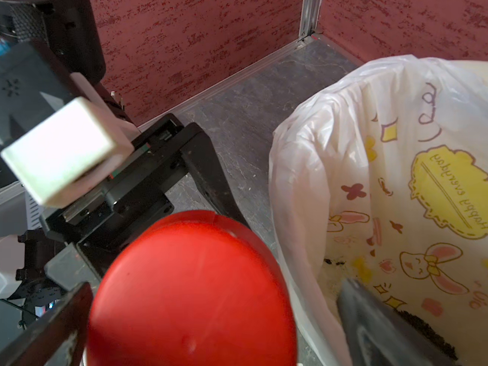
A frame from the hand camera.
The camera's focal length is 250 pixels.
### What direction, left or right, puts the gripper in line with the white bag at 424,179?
Right, as far as I can tell.

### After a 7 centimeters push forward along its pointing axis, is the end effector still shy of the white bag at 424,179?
Yes.

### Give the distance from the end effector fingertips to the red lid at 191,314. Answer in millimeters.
Approximately 22 millimeters.

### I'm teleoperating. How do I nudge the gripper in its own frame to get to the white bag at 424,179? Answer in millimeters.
You'd move 218 millimeters right, 51 millimeters down and 164 millimeters forward.

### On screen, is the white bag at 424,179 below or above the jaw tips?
In the 2D image, the white bag at 424,179 is above the jaw tips.

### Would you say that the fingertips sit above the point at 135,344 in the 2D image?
Yes.

